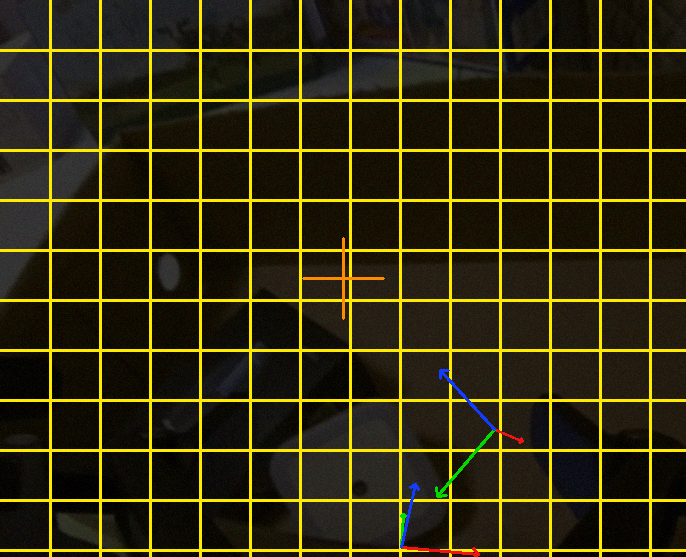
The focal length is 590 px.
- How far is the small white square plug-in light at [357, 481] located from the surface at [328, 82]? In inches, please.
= 16.6
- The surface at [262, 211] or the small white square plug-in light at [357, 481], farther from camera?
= surface at [262, 211]
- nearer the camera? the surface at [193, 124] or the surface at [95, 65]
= surface at [193, 124]
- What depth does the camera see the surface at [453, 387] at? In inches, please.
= 12.3
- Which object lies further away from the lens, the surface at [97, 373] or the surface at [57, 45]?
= surface at [57, 45]
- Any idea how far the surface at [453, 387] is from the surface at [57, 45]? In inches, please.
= 20.3
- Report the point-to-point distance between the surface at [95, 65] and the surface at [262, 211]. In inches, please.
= 13.0
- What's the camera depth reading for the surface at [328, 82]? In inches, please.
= 22.3
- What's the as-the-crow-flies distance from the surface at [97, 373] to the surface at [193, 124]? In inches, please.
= 6.2
